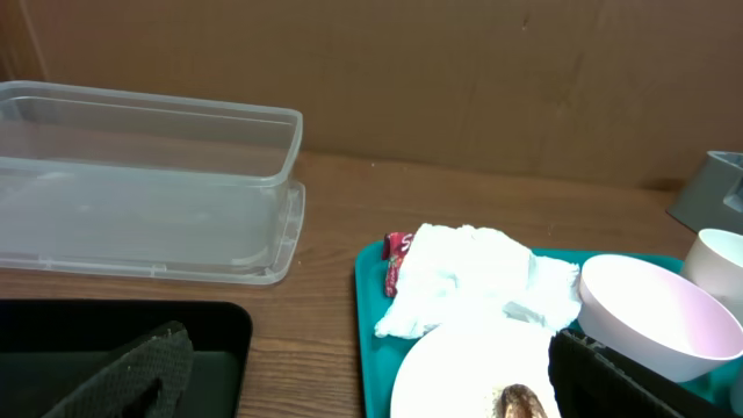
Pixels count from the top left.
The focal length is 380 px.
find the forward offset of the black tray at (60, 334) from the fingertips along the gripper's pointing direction 12 cm
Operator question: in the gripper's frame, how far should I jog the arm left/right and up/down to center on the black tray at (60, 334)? 21 cm to the left / 11 cm down
